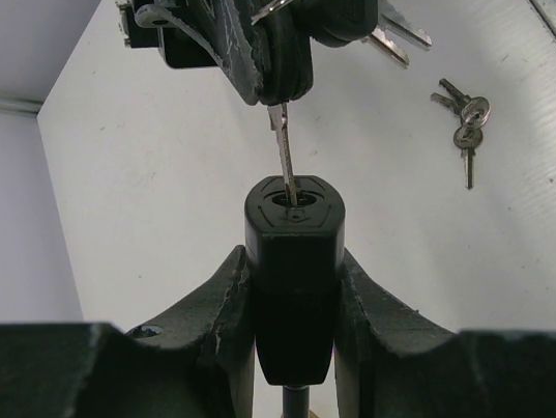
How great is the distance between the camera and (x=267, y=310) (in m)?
0.109

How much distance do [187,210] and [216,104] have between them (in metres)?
0.125

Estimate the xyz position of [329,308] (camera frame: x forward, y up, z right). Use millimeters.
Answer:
(109, -27, 14)

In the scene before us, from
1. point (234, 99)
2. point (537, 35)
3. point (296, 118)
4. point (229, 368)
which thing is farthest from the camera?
point (234, 99)

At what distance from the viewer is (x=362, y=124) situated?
0.323 meters

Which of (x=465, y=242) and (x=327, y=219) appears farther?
(x=465, y=242)

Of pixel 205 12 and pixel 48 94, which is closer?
pixel 205 12

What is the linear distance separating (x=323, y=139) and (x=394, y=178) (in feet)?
0.247

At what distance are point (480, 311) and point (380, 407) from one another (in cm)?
24.7

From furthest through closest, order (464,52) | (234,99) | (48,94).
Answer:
(48,94) → (234,99) → (464,52)

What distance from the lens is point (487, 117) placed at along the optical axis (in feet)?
0.857

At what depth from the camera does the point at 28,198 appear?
0.715 metres

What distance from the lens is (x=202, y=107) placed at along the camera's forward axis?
17.84 inches

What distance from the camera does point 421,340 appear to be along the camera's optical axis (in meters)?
0.067

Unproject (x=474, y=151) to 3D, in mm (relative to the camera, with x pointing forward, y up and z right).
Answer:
(267, 39, 133)

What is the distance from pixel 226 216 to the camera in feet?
1.418

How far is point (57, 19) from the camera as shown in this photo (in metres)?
0.651

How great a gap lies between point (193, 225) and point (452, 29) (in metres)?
0.326

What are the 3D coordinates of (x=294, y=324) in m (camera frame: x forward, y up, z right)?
(0.110, -0.031, 0.005)

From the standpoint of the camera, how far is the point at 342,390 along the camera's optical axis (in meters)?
0.099

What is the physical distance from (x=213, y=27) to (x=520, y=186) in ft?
0.711

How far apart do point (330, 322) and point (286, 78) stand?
0.067 m

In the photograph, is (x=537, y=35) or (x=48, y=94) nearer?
(x=537, y=35)
